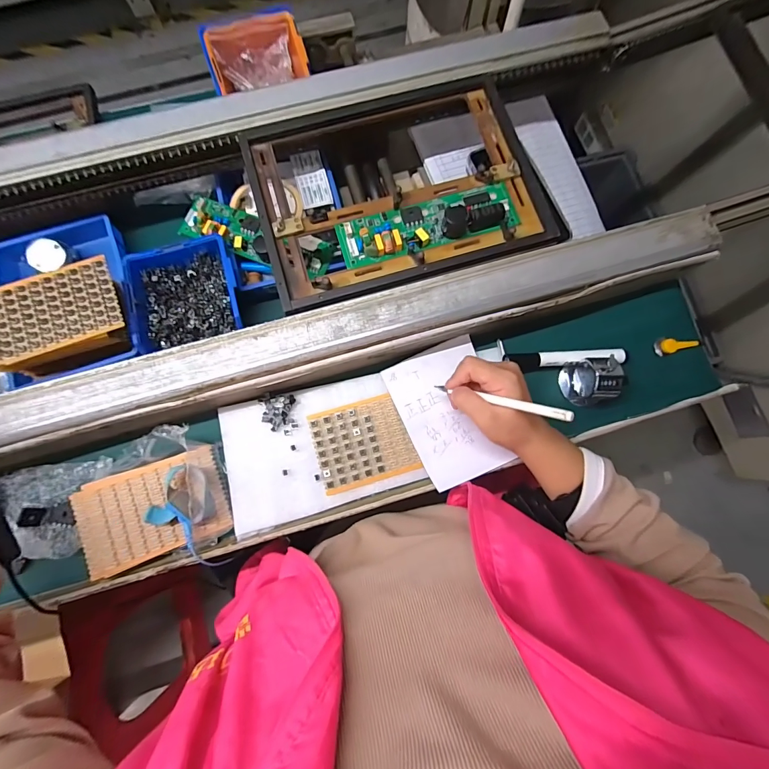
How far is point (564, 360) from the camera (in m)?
0.398
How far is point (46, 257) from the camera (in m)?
0.452
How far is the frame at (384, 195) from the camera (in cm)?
41.1
